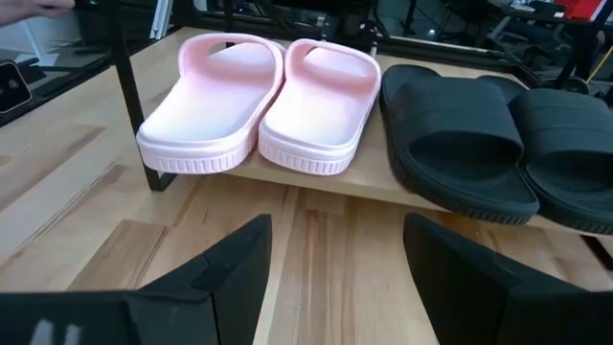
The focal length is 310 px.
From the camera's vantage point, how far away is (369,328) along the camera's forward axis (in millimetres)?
203

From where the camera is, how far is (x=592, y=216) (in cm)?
20.6

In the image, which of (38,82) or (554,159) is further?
(38,82)

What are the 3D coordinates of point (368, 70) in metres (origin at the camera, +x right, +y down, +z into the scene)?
(0.055, -0.103, 0.310)

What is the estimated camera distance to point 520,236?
0.940 feet

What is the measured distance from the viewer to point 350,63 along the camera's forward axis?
324mm

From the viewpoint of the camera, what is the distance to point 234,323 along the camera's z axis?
0.226 feet

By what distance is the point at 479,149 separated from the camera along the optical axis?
235 mm

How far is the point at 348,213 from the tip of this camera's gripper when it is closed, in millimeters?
177

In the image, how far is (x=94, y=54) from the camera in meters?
0.492

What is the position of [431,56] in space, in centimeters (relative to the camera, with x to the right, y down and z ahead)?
(25.9, -25.6, 67.5)

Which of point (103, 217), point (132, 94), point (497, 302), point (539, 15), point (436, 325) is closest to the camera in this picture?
point (497, 302)

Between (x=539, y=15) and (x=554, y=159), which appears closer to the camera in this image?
(x=554, y=159)

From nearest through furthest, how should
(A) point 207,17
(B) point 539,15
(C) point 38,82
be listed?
(C) point 38,82 < (A) point 207,17 < (B) point 539,15

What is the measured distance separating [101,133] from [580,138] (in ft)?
1.462

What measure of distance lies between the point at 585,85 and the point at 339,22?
480 millimetres

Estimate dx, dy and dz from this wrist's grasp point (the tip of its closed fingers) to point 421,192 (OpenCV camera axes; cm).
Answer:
(6.9, -0.5, 11.8)

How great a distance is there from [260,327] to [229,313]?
147 mm

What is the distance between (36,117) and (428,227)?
434 mm

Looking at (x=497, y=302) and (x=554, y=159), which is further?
(x=554, y=159)

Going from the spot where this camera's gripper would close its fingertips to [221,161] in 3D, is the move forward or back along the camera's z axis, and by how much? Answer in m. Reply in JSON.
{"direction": "forward", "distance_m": 0.103}

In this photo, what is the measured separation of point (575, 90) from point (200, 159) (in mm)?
668

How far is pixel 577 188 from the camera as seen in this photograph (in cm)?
22.7

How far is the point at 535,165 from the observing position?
0.778 feet

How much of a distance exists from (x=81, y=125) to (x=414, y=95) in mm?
353

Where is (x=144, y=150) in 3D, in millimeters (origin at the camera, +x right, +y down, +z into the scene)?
(-112, -15, 205)

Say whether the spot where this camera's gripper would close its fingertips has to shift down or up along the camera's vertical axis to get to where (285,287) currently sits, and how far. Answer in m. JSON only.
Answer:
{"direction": "down", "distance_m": 0.062}
